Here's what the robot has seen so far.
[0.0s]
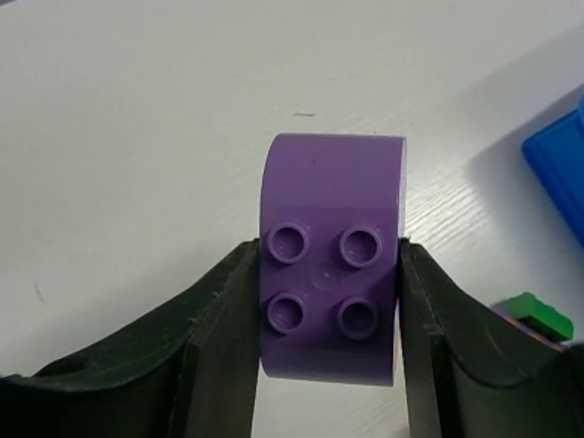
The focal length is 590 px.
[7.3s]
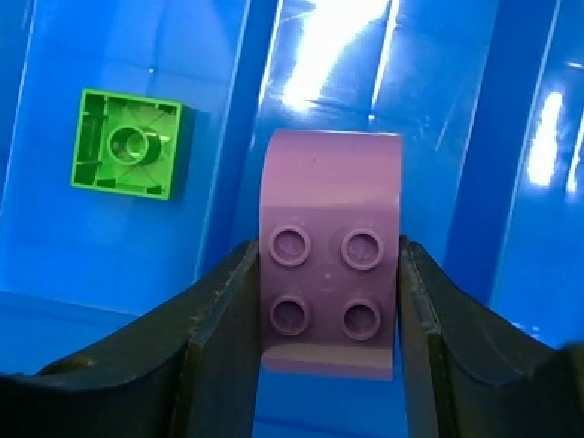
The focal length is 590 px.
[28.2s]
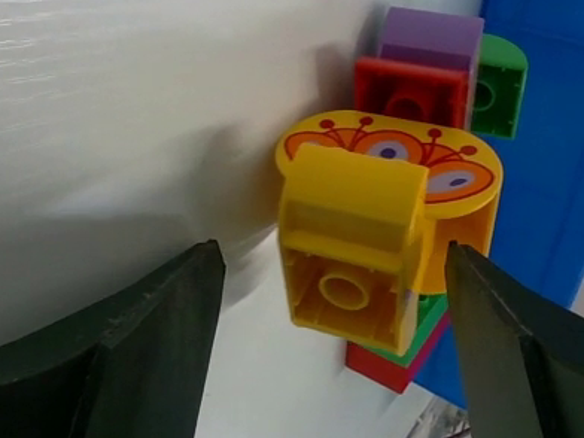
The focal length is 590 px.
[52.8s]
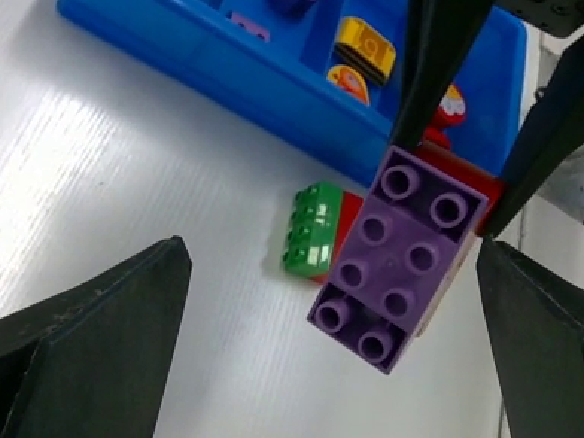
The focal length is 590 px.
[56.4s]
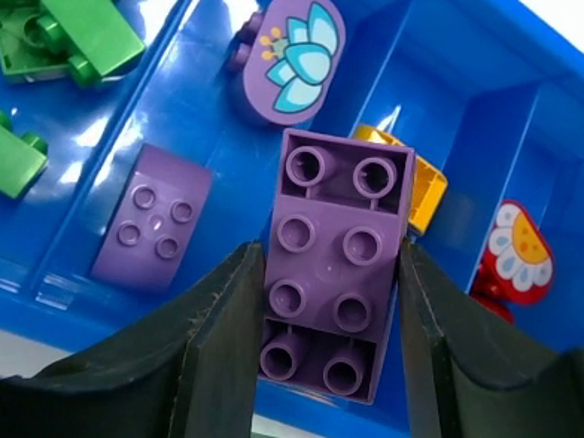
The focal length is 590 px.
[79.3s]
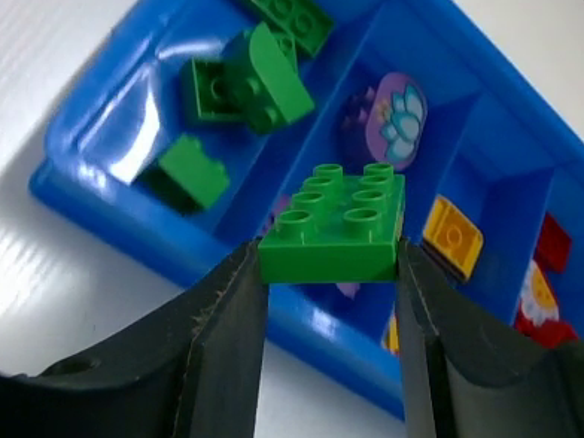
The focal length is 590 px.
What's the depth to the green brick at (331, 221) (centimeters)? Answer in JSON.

{"answer_cm": 15.2}

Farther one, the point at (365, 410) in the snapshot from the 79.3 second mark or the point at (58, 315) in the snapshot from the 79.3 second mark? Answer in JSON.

{"answer": "point at (365, 410) in the snapshot from the 79.3 second mark"}

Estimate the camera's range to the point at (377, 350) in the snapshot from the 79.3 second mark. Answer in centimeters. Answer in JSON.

{"answer_cm": 25.6}

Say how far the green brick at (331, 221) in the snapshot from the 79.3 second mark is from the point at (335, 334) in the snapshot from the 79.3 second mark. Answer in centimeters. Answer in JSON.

{"answer_cm": 10.8}

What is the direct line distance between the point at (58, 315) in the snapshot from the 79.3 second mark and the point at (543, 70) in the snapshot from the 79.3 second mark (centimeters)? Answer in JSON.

{"answer_cm": 42.0}

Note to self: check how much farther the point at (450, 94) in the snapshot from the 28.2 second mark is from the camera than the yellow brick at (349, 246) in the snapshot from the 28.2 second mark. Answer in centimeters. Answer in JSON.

{"answer_cm": 3.0}

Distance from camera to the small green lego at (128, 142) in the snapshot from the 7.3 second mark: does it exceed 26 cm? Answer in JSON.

{"answer": false}

